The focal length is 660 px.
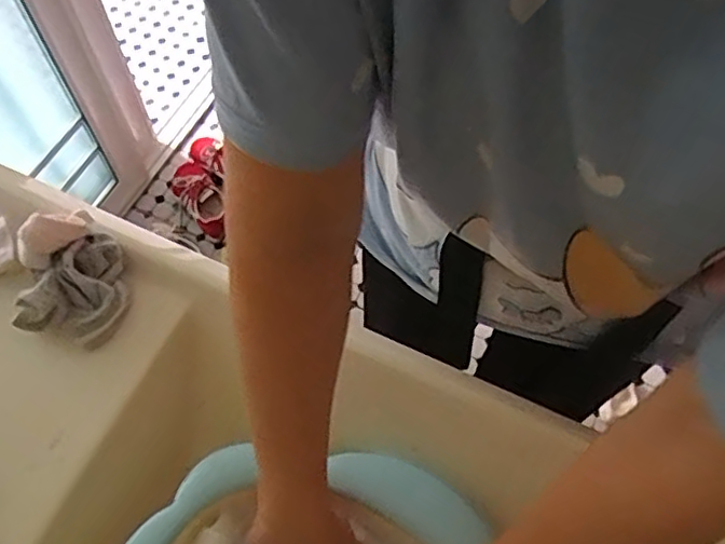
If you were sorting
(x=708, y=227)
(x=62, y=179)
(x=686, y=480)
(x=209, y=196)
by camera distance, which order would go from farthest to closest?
(x=209, y=196)
(x=62, y=179)
(x=686, y=480)
(x=708, y=227)

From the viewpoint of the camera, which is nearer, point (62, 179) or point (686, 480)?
point (686, 480)

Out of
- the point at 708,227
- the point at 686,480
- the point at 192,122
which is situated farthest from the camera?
the point at 192,122

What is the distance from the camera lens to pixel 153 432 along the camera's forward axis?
1.807ft

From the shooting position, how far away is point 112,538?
1.708ft

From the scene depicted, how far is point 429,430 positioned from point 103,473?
0.264m

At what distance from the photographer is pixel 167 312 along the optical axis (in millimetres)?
557

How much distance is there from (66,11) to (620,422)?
124.7 cm

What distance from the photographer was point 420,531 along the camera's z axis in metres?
0.509

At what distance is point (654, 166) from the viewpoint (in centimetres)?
25.5

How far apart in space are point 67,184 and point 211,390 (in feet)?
3.158

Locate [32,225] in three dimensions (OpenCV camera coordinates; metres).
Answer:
(-0.263, -0.037, 0.513)

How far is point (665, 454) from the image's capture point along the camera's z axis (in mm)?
318

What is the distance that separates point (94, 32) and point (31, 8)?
0.245 metres

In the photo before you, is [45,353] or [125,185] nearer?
[45,353]

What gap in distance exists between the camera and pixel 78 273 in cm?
52.9

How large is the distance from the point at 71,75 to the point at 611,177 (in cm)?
126.2

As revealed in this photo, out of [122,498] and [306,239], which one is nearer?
[306,239]

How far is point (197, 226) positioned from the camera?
5.114 ft

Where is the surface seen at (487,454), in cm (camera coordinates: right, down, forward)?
(9.8, 14.4, 52.1)

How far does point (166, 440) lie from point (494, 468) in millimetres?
276

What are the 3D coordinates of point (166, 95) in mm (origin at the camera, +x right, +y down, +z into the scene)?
(-547, -492, 1812)

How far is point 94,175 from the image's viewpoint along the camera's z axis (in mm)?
1437
